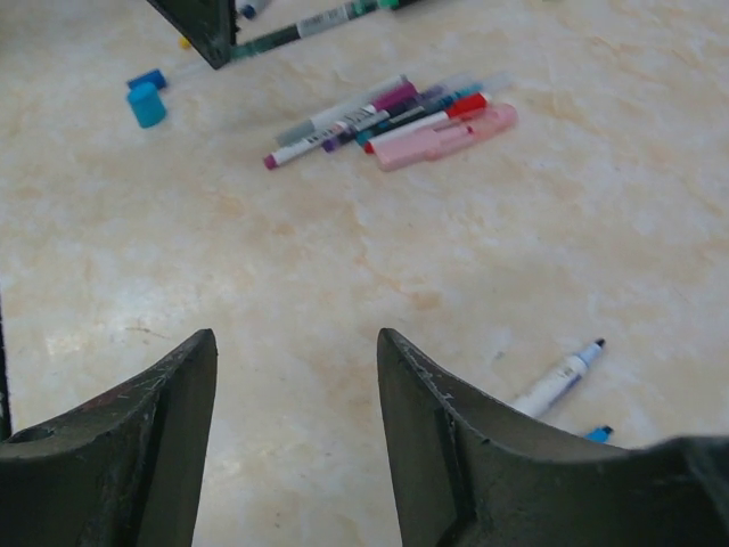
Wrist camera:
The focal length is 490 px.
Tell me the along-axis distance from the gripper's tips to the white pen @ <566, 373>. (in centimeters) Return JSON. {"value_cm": 6.5}
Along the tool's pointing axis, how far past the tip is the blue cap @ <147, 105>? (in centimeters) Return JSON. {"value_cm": 28.5}
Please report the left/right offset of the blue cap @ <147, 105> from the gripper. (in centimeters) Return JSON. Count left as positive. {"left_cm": 12.8}
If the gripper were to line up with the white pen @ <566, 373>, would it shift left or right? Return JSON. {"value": "right"}
